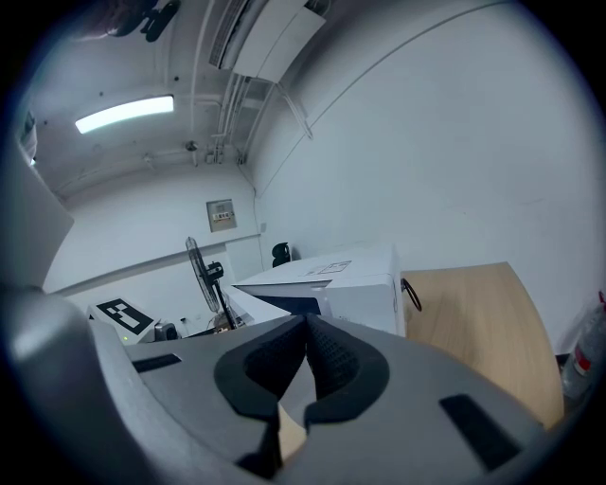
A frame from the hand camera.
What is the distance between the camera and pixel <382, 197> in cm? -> Around 93 cm
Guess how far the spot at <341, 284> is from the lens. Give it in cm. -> Around 19 cm
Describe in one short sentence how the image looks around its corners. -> The corners are darkened to black by the round fisheye view.
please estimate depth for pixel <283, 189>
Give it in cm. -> Around 193 cm
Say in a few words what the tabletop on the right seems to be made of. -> Light wood or wood laminate
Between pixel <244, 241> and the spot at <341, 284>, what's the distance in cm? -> Around 277 cm
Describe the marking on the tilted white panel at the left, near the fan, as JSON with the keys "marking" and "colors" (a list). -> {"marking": "blocky square fiducial-style pattern", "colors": ["black", "white"]}
